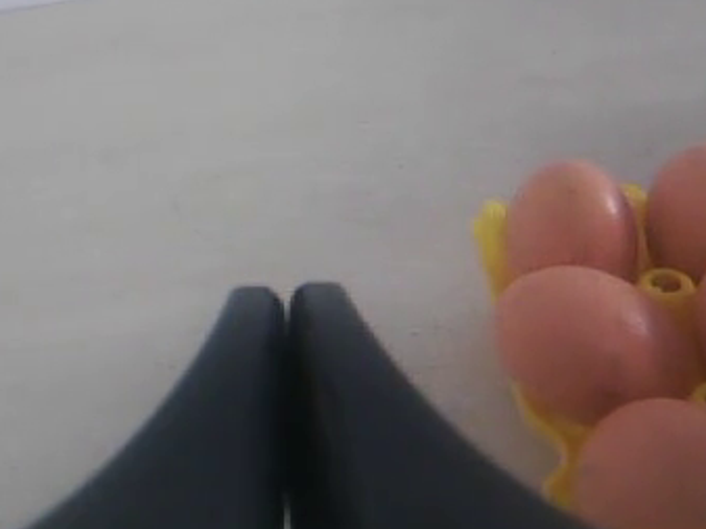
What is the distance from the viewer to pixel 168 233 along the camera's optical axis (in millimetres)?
443

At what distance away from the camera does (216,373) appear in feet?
0.310

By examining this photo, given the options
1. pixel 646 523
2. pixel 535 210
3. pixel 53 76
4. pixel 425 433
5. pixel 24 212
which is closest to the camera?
pixel 425 433

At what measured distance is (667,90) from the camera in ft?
1.590

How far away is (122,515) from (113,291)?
356 mm

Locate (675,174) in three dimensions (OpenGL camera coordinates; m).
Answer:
(0.103, 0.029, -0.338)

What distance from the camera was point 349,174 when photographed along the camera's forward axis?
46.1 centimetres

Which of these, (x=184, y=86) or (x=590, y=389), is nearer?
(x=590, y=389)

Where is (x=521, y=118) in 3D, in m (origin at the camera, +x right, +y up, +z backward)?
(0.078, 0.068, -0.478)

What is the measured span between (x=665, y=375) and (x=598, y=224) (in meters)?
0.056

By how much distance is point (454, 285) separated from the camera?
393mm

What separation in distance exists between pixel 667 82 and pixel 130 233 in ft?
0.851

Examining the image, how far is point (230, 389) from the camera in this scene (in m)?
0.092

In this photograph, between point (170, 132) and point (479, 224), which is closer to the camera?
point (479, 224)

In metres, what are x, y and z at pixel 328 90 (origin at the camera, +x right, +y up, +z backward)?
(-0.012, 0.089, -0.524)

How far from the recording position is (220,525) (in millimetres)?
70

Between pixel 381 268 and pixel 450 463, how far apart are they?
0.326 m

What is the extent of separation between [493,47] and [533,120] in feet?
0.272

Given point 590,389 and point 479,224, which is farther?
point 479,224

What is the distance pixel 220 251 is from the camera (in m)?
0.429

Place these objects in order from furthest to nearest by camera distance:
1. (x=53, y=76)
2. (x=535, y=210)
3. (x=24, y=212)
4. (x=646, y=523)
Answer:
1. (x=53, y=76)
2. (x=24, y=212)
3. (x=535, y=210)
4. (x=646, y=523)

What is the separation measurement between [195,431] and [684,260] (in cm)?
27.2

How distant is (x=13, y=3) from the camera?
65.4cm
